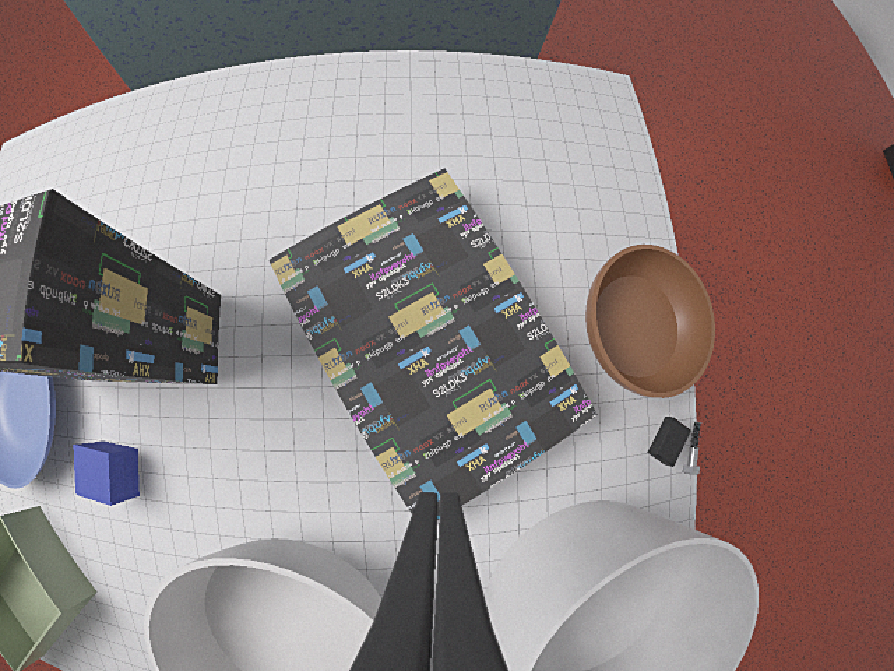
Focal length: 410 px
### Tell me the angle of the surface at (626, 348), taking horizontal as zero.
0 deg

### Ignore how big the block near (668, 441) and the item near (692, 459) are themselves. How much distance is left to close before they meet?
0.6 cm

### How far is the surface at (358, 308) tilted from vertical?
90 deg

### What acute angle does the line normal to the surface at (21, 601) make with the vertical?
0 deg

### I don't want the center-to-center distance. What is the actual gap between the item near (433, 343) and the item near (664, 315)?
2.3 cm

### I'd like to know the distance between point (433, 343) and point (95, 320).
17.2 cm

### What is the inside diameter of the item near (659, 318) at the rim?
9.9 cm

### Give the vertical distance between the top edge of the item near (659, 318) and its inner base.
2.8 cm

